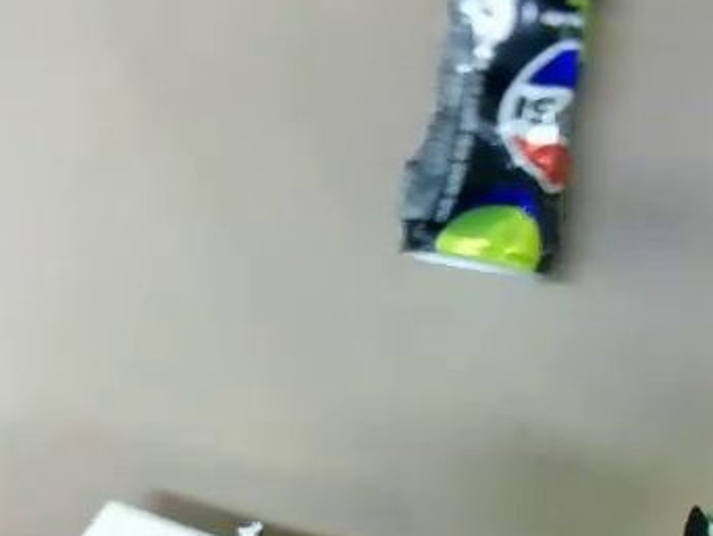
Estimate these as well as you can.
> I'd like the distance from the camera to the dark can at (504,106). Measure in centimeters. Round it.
approx. 22 centimeters
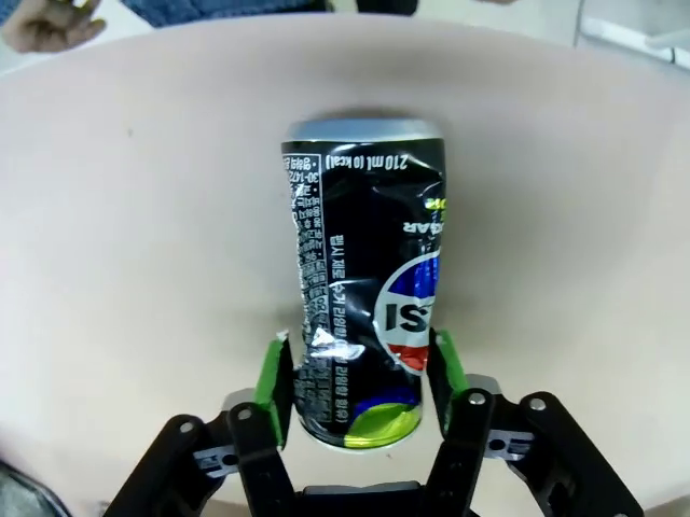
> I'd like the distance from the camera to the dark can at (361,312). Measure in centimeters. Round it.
approx. 12 centimeters
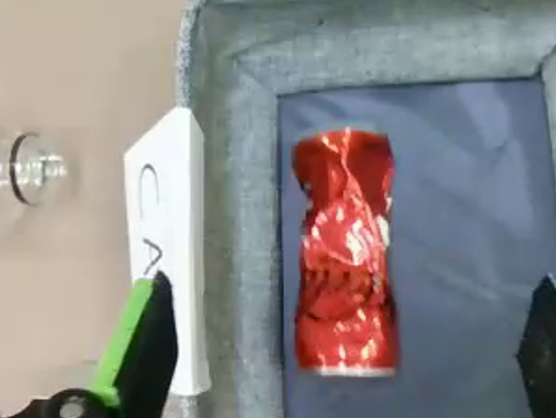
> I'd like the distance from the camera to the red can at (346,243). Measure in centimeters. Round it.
approx. 33 centimeters
